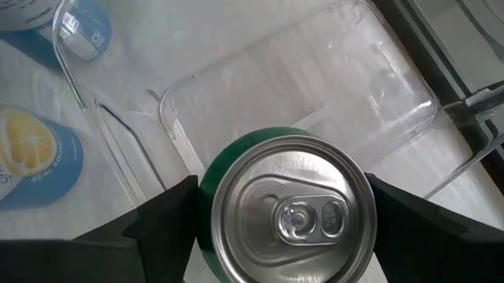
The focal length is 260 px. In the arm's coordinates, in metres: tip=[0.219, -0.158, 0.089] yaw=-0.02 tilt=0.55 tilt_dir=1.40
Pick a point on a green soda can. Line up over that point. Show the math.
Green soda can: pixel (287, 211)
Spot straight below the gripper: (280, 184)
Offset right in the image ≈ -0.004 m
Offset up in the image ≈ -0.008 m
Image right, in the arm's axes = (cos(yaw), sin(yaw)) = (cos(-0.02), sin(-0.02)) = (1.000, -0.020)
Image up, in the arm's axes = (-sin(yaw), cos(yaw)) = (0.020, 1.000)
Move = offset right × image right + offset up × image up = -0.004 × (1.000, -0.020) + (-0.008) × (0.020, 1.000) = (-0.004, -0.008) m
Goal = tip + move = (0.219, -0.158) + (-0.004, -0.008) = (0.215, -0.166) m
Distance to move = √((-0.004)² + (-0.008)²) = 0.009 m
Already lined up (within 0.02 m)? 0.009 < 0.02, so yes
